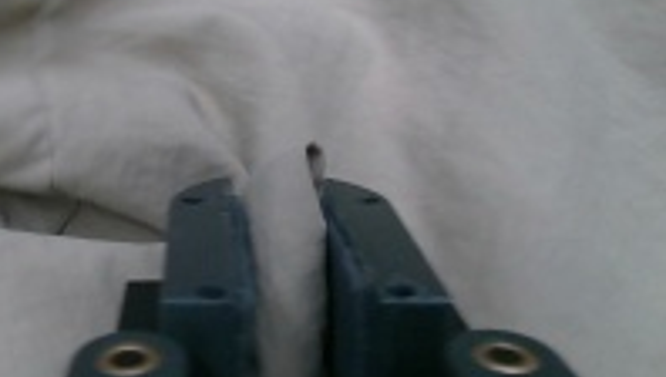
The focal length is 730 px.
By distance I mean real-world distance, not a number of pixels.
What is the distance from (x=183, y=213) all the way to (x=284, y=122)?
45 mm

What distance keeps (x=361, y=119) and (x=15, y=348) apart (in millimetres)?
84

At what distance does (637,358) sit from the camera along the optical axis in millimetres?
136

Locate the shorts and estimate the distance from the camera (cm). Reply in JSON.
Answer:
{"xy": [597, 38], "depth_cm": 17.8}

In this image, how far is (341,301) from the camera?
8.8 cm

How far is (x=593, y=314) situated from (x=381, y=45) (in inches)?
2.85

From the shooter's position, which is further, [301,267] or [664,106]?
[664,106]

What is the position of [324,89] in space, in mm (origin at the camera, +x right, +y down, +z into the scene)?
(-2, -21, 158)

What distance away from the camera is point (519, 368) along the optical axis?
0.231ft

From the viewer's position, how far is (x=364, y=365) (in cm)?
7.8

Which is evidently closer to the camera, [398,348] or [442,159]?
[398,348]

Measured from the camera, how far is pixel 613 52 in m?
0.178

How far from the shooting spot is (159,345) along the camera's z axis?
69 millimetres

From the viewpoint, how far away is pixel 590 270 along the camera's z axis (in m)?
0.145

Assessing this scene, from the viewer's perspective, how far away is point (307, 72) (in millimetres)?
159

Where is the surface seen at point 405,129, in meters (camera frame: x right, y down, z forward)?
(0.015, -0.013, 0.160)

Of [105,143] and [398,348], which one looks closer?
[398,348]

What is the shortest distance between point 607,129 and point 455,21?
0.131 feet
